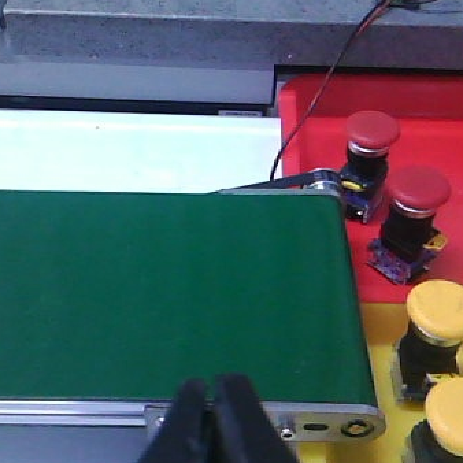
**Estimate the red button at pixel x=371, y=130's real width, not how big it looks in the image.**
3.4 cm

**Give me the depth of the red button at pixel x=371, y=130.**
45.5 cm

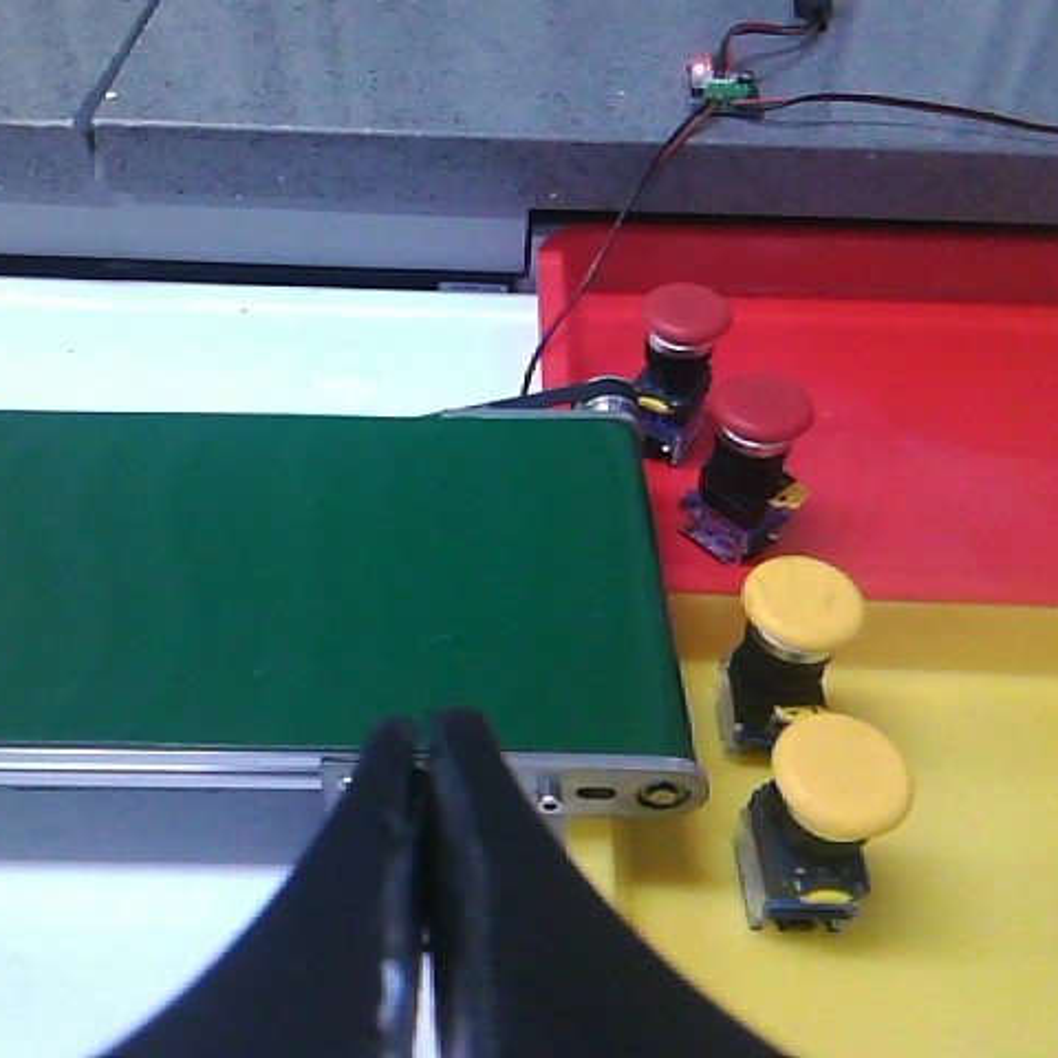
**Estimate the yellow button at pixel x=843, y=776's real width, not how big it looks in the image.**
3.7 cm

**Give me the depth of the red button at pixel x=686, y=314.**
45.6 cm

